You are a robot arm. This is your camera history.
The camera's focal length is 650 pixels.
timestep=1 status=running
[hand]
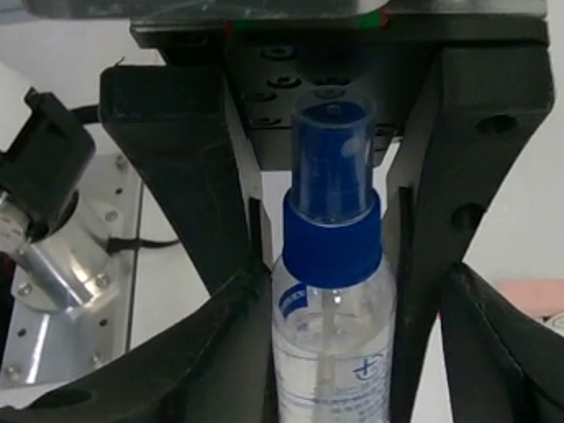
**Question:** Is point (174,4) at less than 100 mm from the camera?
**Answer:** Yes

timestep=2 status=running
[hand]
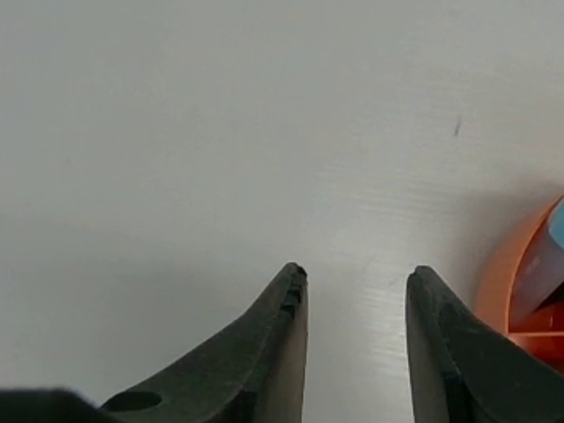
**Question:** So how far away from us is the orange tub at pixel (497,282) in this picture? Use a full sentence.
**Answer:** From the viewpoint of this photo, the orange tub at pixel (497,282) is 292 mm away.

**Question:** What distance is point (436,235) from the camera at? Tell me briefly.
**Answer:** Point (436,235) has a depth from the camera of 363 mm.

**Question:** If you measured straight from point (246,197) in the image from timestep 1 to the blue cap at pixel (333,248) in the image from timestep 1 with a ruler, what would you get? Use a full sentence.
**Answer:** The blue cap at pixel (333,248) in the image from timestep 1 lies at a distance from point (246,197) in the image from timestep 1 of about 23 mm.

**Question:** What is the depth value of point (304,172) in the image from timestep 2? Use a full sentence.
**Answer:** The z-distance from the camera to point (304,172) in the image from timestep 2 is 374 mm.

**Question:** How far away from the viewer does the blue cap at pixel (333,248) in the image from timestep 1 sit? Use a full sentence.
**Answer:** The z-distance from the camera to the blue cap at pixel (333,248) in the image from timestep 1 is 141 mm.

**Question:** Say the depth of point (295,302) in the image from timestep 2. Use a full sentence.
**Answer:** Point (295,302) in the image from timestep 2 is at a depth of 120 mm.

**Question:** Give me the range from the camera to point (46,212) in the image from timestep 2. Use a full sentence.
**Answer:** Relative to the camera, point (46,212) in the image from timestep 2 sits at a depth of 382 mm.

